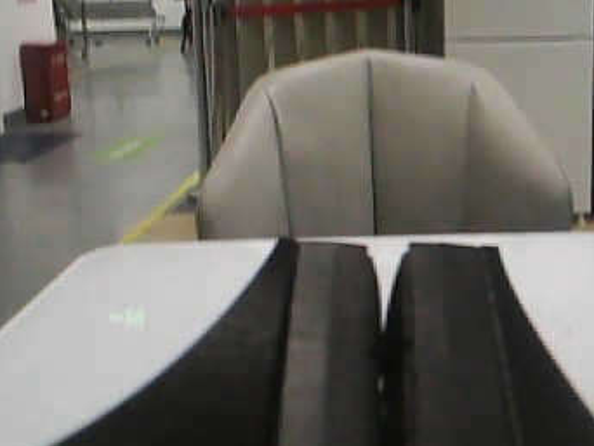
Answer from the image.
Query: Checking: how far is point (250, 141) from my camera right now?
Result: 114.8 cm
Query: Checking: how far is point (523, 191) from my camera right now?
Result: 109.6 cm
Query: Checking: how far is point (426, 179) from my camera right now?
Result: 117.7 cm
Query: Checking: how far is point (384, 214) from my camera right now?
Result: 120.5 cm
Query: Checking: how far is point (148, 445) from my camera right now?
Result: 7.8 cm
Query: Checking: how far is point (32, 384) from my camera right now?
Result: 65.9 cm
